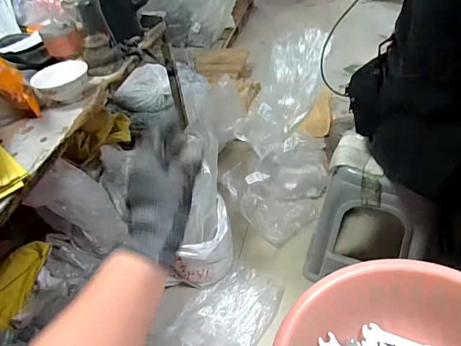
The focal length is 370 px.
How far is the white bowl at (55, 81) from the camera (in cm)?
89.3
